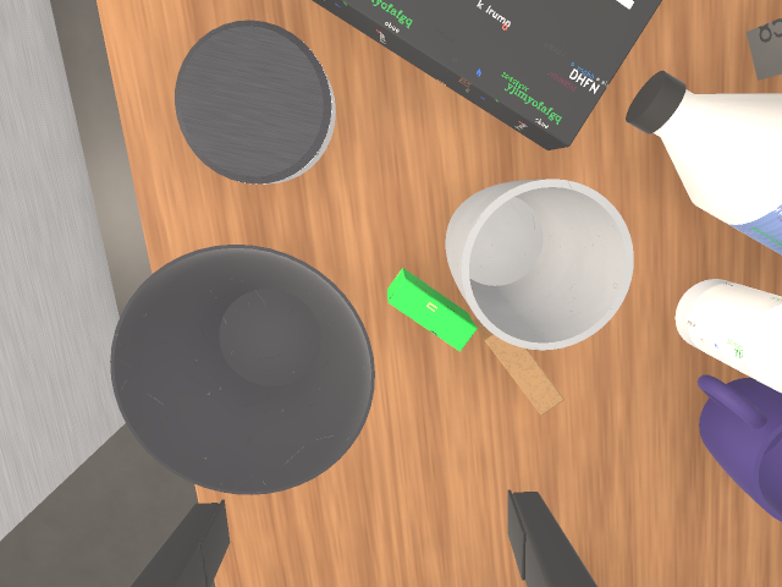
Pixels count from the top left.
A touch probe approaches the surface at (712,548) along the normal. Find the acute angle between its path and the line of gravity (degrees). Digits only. 0
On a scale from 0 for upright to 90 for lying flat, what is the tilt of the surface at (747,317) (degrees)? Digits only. 0
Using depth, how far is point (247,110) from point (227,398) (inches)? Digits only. 6.9
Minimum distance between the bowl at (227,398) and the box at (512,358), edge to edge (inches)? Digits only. 2.6
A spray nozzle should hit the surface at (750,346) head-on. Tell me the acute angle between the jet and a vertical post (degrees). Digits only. 90
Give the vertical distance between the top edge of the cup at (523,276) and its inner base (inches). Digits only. 4.2
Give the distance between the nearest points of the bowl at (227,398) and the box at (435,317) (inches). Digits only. 0.9
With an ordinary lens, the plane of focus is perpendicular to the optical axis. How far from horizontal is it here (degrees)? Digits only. 12
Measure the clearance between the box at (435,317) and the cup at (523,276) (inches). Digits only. 0.5
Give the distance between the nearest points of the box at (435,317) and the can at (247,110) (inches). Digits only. 3.3
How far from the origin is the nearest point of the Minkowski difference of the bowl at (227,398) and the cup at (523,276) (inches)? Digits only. 2.0
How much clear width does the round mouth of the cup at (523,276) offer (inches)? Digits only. 2.7
